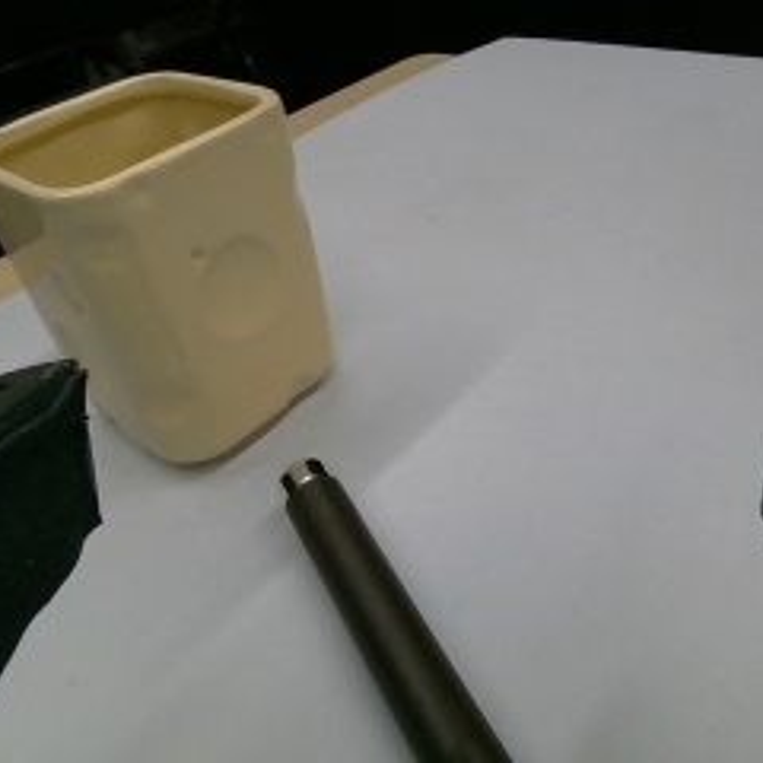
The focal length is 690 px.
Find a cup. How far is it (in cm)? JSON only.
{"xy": [135, 182], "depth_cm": 18.0}
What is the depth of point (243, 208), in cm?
20.9
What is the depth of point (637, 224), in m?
0.337
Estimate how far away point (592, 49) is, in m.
0.545
